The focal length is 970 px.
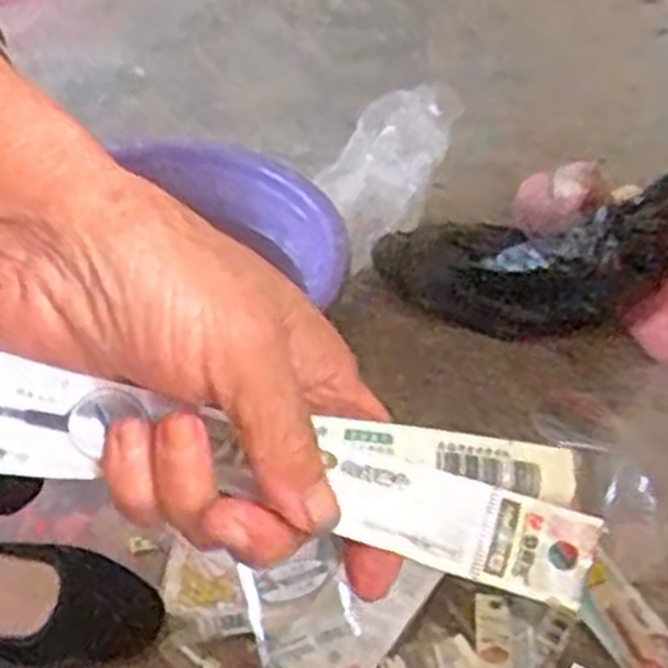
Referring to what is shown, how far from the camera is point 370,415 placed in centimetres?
26.8

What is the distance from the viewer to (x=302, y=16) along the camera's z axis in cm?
129.0

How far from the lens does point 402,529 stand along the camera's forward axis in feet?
0.84

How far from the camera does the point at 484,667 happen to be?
621 millimetres

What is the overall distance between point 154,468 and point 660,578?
542 millimetres

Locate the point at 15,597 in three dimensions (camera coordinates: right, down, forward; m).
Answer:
(-0.198, 0.163, 0.576)

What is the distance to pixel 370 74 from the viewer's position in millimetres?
1182

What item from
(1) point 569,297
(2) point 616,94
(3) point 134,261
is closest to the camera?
(3) point 134,261

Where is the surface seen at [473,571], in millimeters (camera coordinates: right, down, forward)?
(37, 64, 260)

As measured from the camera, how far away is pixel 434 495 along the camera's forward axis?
0.26m

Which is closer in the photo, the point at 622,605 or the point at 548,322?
the point at 622,605

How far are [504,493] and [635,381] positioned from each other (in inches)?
24.14

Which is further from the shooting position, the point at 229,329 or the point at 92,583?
the point at 92,583

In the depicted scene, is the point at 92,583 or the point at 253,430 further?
the point at 92,583

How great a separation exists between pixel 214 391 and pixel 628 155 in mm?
1007

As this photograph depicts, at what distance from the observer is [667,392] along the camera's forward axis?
820 millimetres

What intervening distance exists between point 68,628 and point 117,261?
0.44 metres

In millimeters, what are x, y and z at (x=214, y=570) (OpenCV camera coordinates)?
(-83, 163, 655)

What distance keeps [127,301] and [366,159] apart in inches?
29.07

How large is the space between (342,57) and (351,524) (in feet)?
3.41

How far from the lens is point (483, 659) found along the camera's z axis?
0.63 meters

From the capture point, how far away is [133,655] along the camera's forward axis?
598 mm

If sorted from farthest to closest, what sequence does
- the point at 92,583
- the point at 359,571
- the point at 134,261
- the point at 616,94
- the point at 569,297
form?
the point at 616,94 > the point at 569,297 > the point at 92,583 > the point at 359,571 > the point at 134,261
